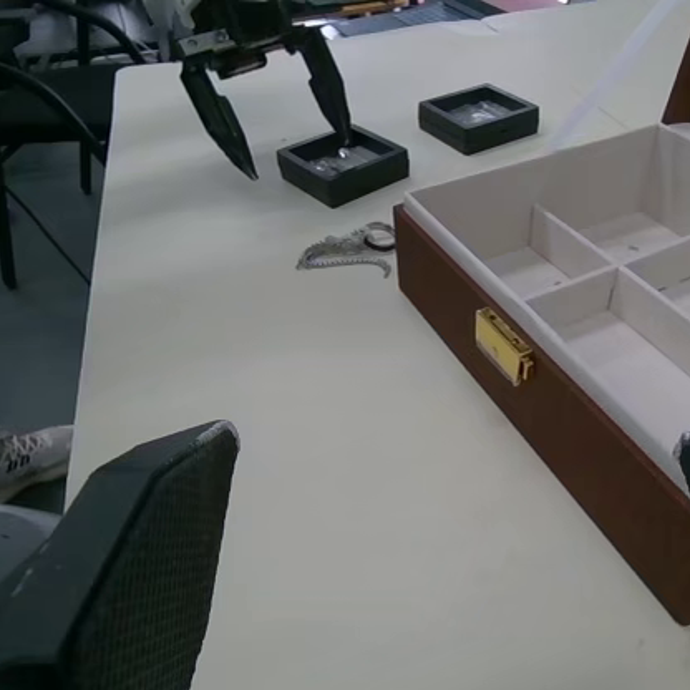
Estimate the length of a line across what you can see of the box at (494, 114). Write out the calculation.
True size ≈ 8.1 cm
Opposite edges: (428, 132), (531, 104)
Apparent size = √((531 - 428)² + (132 - 104)²) = 107 px
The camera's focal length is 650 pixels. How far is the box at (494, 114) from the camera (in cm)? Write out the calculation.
Depth = focal length · true size / apparent size = 650 · 8.1 / 107 = 49.2 cm
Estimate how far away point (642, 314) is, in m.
0.295
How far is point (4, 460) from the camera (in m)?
1.115
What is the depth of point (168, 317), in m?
0.352
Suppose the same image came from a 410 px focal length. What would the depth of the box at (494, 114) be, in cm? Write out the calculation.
Depth = focal length · true size / apparent size = 410 · 8.1 / 107 = 31.0 cm
